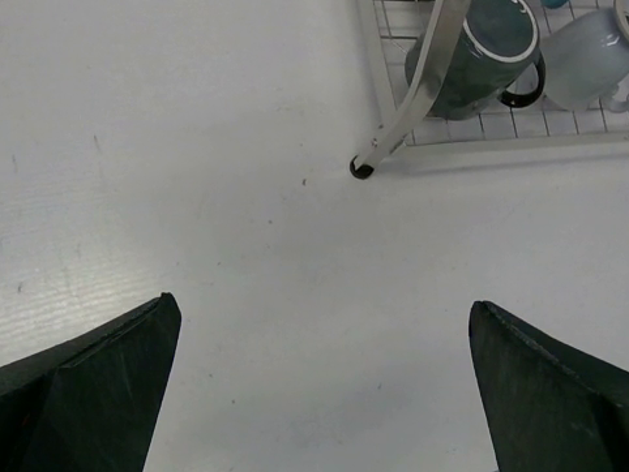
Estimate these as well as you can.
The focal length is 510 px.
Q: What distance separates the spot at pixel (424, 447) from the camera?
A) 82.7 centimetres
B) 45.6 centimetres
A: B) 45.6 centimetres
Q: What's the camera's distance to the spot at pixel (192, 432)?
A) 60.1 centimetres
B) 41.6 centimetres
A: B) 41.6 centimetres
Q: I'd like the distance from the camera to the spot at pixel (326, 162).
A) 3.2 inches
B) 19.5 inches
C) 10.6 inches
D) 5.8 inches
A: B) 19.5 inches
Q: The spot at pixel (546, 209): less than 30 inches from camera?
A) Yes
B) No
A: A) Yes
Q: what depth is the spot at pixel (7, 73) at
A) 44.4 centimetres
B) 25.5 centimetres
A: A) 44.4 centimetres
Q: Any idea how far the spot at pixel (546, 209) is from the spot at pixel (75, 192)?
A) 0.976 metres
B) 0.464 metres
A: B) 0.464 metres
